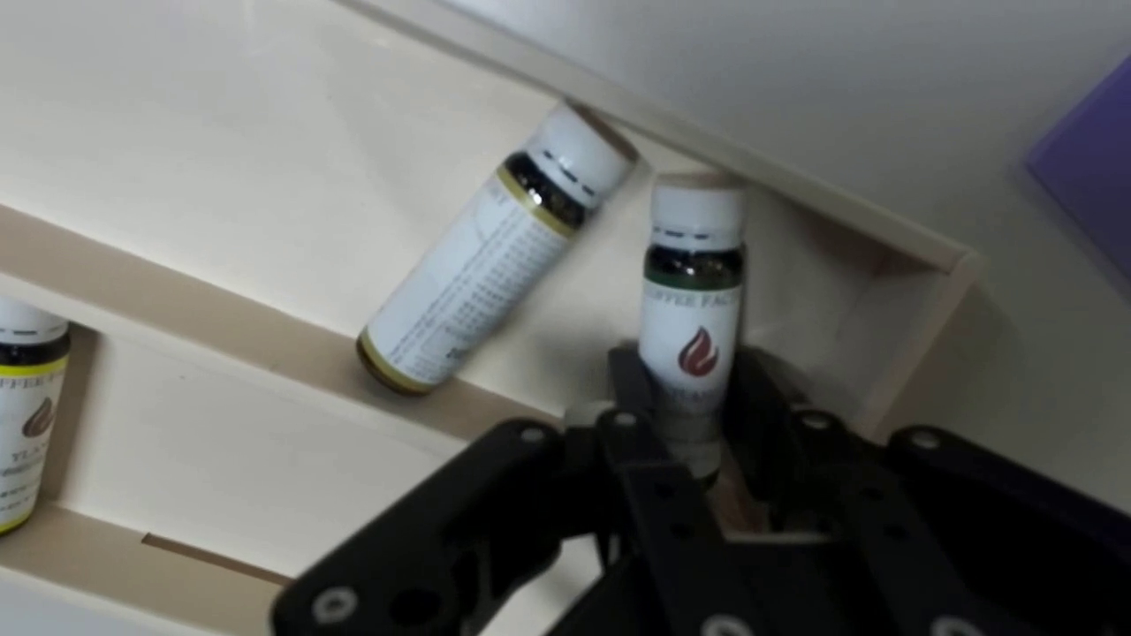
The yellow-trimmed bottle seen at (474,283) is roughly 1.0 inches across.
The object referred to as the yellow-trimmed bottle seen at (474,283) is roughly 3.1 inches long.
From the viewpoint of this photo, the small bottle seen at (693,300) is 5.6 inches away.
